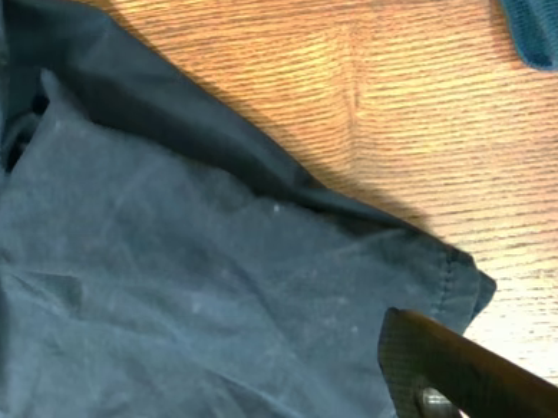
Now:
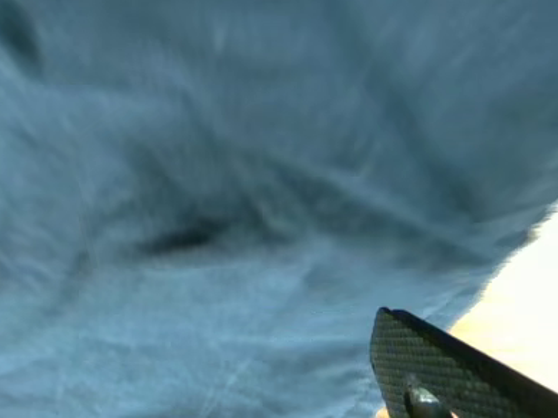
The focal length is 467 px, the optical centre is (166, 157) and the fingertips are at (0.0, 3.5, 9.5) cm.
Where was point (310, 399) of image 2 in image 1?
out of view
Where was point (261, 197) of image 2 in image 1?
[218, 406]
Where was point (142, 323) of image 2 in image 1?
out of view
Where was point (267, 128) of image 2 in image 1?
[223, 361]
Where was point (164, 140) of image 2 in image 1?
[154, 360]
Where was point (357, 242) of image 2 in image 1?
out of view
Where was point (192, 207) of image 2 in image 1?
[170, 410]
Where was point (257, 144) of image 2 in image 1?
[216, 369]
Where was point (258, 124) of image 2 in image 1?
[218, 358]
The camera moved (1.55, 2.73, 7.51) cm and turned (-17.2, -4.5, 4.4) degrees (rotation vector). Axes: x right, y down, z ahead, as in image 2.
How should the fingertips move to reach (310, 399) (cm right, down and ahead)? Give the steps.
In image 1: out of view, so can't triangulate
Estimated depth ≈ 17.5 cm
Right of the camera = (x - centre x) * depth / focal length = (310 - 166) * 17.5 / 467 = 5.4 cm
Down from the camera = (y - centre y) * depth / focal length = (399 - 157) * 17.5 / 467 = 9.1 cm
From the fingertips = (right, down, depth) - fingertips = (5.4, 9.1, 17.5) - (0.0, 3.5, 9.5) = (5.4, 5.6, 8.0) cm
Is that point where the fingertips would close? no
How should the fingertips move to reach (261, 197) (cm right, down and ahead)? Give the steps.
In image 1: (218, 406)
Lens distortion: small
Without the rotation = (218, 406) rotated by (17.2, 4.5, -4.4) degrees = (261, 243)
Disparity in y = 243 - 197 = 46 px
Pixels from centre = 243 - 157 = 86 px
Depth = (focal length * move down - pixels from centre * move ahead) / disparity = (467 * 2.73 - 86 * 7.51) / 46 = (1274.91 - 645.86) / 46 = 629.05 / 46 = 13.7 cm
Right of the camera = (x - centre x) * depth / focal length = (261 - 166) * 13.7 / 467 = 2.8 cm
Down from the camera = (y - centre y) * depth / focal length = (197 - 157) * 13.7 / 467 = 1.2 cm
From the fingertips = (right, down, depth) - fingertips = (2.8, 1.2, 13.7) - (0.0, 3.5, 9.5) = (2.8, -2.3, 4.2) cm
Is that point where the fingertips would close? no
